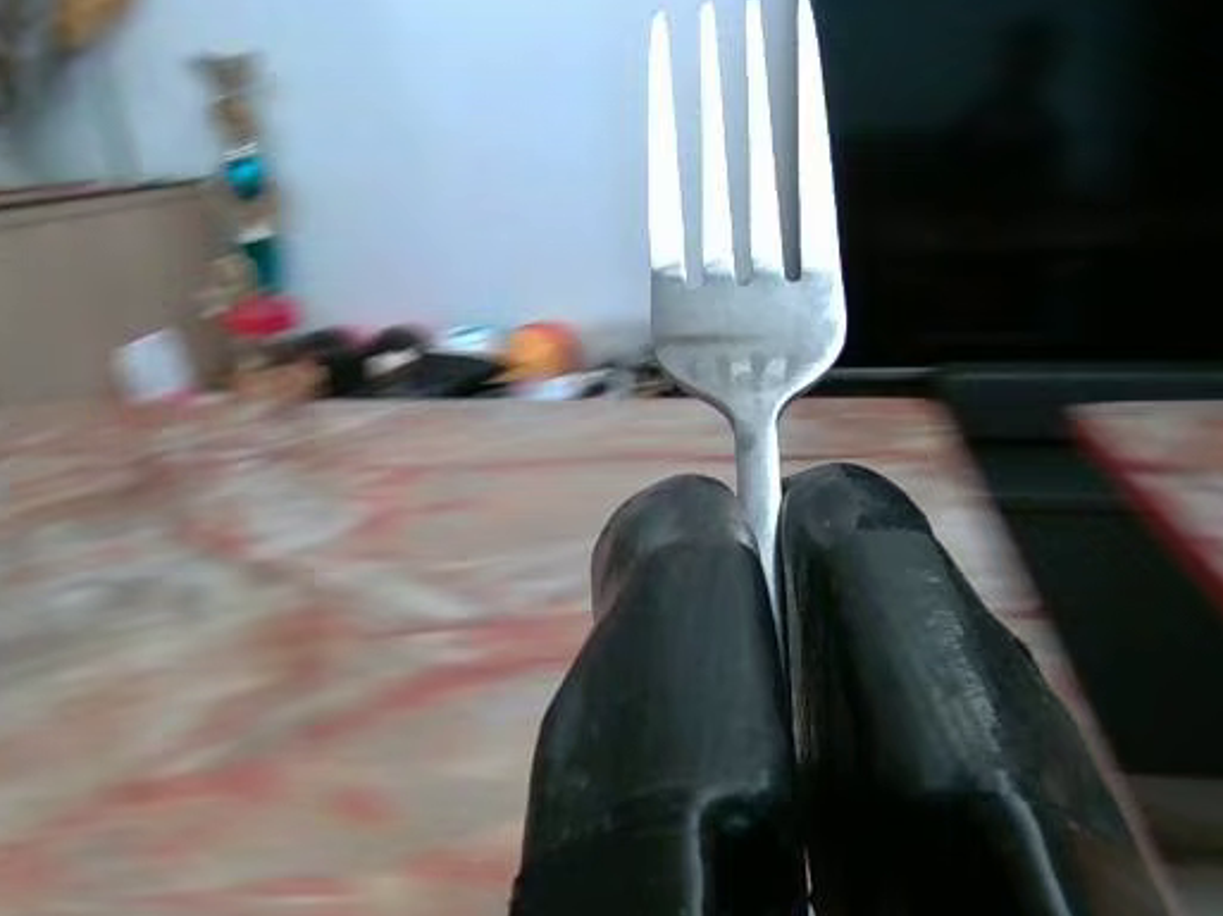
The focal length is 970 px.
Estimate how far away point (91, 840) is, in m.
0.339
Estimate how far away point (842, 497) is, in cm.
8.9
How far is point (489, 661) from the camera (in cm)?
43.4
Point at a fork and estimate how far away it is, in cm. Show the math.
Pixel: (749, 342)
Edge pixels: (651, 311), (844, 305)
Apparent span = √((844 - 651)² + (311 - 305)²) = 193 px
True span ≈ 2.3 cm
Depth = focal length · true span / apparent span = 970 · 2.3 / 193 = 11.6 cm
